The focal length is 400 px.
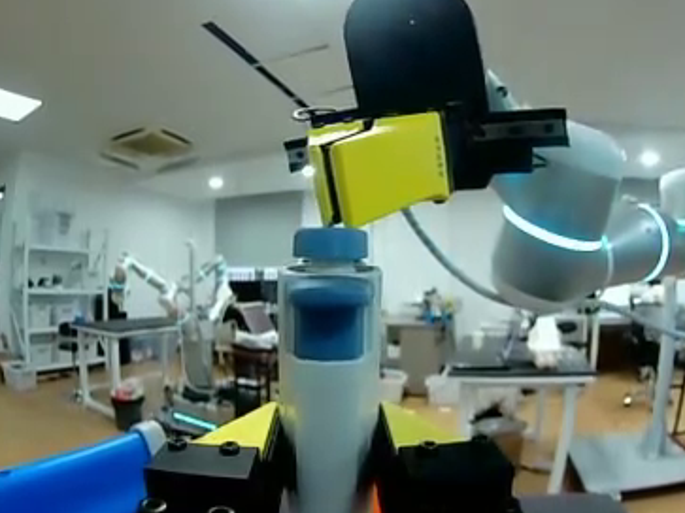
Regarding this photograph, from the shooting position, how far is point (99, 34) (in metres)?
1.86

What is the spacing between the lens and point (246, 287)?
5947 mm

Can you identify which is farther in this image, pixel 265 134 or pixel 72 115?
pixel 265 134

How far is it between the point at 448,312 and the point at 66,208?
451.9cm

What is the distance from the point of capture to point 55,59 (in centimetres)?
200.1

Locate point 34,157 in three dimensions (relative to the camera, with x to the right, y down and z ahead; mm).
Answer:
(-3568, -1162, 3560)

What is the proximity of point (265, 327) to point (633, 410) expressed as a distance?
126.29 inches

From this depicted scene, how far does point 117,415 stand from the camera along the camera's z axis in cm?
243.9

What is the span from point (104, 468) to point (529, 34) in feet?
8.94

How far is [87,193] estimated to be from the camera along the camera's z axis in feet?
14.03

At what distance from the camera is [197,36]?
6.876 feet

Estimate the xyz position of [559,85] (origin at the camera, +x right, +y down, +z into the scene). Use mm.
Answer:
(1711, -1326, 2605)

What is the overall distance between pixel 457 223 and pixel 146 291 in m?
4.30

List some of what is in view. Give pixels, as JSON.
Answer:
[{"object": "plunger", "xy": [329, 244]}]

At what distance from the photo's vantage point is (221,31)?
6.803 feet

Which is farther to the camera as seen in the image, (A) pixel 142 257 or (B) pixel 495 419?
(A) pixel 142 257

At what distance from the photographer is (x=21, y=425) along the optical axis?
6.795 feet

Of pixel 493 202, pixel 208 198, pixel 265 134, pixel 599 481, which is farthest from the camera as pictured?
pixel 208 198
